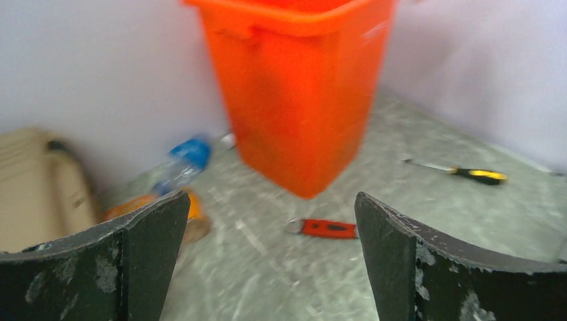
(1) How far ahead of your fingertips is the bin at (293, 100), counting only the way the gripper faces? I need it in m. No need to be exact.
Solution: 0.27
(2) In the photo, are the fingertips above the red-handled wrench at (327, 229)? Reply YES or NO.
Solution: YES
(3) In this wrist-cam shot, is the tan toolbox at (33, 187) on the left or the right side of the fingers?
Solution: left
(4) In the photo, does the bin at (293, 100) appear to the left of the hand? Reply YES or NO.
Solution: NO
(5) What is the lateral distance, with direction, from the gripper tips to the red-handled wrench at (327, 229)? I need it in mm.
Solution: right by 90
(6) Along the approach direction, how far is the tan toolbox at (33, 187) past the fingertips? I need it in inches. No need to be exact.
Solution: 5
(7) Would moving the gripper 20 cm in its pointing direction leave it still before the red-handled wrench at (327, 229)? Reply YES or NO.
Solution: NO
